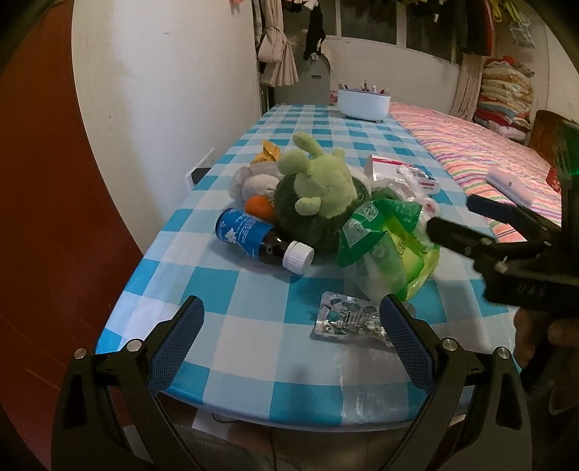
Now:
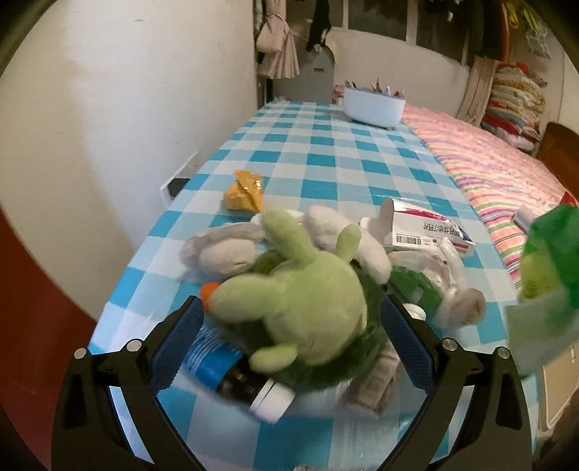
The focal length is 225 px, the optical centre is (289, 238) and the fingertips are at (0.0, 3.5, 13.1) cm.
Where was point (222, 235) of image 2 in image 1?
[258, 171]
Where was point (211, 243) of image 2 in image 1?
[252, 174]
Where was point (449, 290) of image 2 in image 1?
[409, 198]
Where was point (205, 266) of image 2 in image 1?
[246, 190]
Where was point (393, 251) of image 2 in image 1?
[373, 182]
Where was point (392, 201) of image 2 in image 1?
[371, 156]
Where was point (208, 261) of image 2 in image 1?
[249, 186]
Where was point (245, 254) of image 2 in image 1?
[273, 184]
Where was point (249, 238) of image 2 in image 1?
[275, 176]
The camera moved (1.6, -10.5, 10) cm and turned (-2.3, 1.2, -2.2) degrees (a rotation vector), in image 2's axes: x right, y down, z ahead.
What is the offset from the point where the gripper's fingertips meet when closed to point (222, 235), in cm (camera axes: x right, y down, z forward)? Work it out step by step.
Match in image 1: (258, 171)
Lens distortion: small
Without the rotation = (258, 171) rotated by (2.3, -1.2, 2.2) degrees = (256, 160)
Parallax in y = 160 − 235 = -75 px
Pixels from centre = 160 − 238 = -78 px
Depth = (focal length × move down − pixels from centre × move ahead) / parallax = (225 × (-10.5) − (-78) × 10) / (-75) = (-2362.5 − (-780)) / (-75) = -1582.5 / (-75) = 21.1 cm
Right of the camera ≈ -6.5 cm
Down from the camera ≈ -0.2 cm
From the fingertips = (right, down, depth) − fingertips = (-6.5, -0.2, 21.1) − (0.0, 3.5, 13.1) = (-6.5, -3.7, 8.0) cm
Between the fingers? no
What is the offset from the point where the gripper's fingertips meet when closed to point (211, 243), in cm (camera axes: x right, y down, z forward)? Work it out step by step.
Match in image 1: (252, 174)
Lens distortion: small
Without the rotation = (252, 174) rotated by (2.3, -1.2, 2.2) degrees = (249, 162)
Parallax in y = 162 − 243 = -81 px
Pixels from centre = 162 − 238 = -76 px
Depth = (focal length × move down − pixels from centre × move ahead) / parallax = (225 × (-10.5) − (-76) × 10) / (-81) = (-2362.5 − (-760)) / (-81) = -1602.5 / (-81) = 19.8 cm
Right of the camera ≈ -7.3 cm
Down from the camera ≈ 0.5 cm
From the fingertips = (right, down, depth) − fingertips = (-7.3, 0.5, 19.8) − (0.0, 3.5, 13.1) = (-7.3, -3.0, 6.7) cm
Between the fingers? no
